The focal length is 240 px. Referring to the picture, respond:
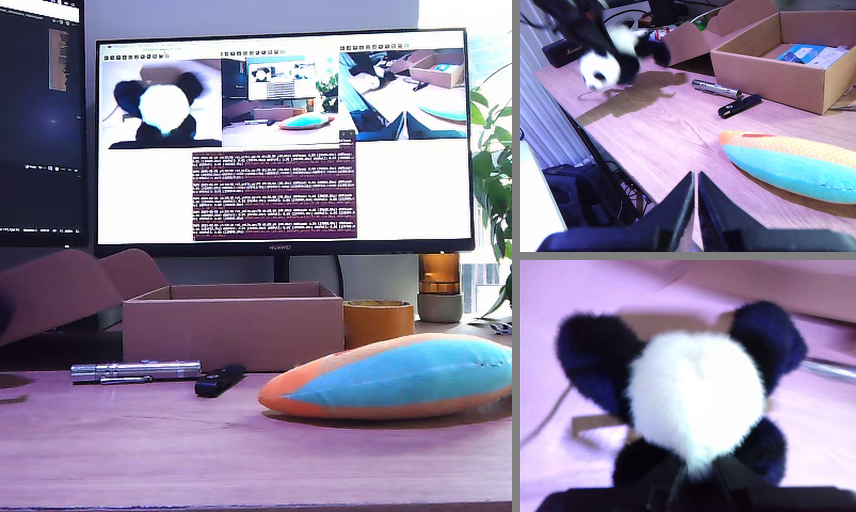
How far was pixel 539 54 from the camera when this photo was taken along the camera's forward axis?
3.443ft

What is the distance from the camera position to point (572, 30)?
407 millimetres

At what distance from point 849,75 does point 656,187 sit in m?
0.300

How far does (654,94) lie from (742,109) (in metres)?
0.208

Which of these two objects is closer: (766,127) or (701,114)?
(766,127)

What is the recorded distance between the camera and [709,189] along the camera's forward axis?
10.6cm

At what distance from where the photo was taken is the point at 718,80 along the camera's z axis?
46.7cm

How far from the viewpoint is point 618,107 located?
508mm

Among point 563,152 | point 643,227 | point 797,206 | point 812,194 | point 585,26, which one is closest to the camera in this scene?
point 643,227

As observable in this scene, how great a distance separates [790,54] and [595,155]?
3.083 ft

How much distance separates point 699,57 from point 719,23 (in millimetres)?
140

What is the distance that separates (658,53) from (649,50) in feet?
0.054

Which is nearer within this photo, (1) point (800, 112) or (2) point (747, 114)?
(1) point (800, 112)

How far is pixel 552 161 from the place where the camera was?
4.173 feet

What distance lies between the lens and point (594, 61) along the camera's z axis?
414 millimetres

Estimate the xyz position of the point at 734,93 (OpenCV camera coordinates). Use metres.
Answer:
(0.078, -0.055, 0.409)

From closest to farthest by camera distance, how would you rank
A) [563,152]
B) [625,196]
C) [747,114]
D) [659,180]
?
[659,180] → [747,114] → [625,196] → [563,152]

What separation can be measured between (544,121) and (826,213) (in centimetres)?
124.7

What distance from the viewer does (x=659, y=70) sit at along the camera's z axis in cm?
61.4

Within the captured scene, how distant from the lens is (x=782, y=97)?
36.3cm

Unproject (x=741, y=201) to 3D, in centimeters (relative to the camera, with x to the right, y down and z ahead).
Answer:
(5.6, 7.9, 25.4)

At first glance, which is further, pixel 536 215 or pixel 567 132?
pixel 567 132

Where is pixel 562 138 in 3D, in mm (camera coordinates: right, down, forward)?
(-634, 64, 1253)
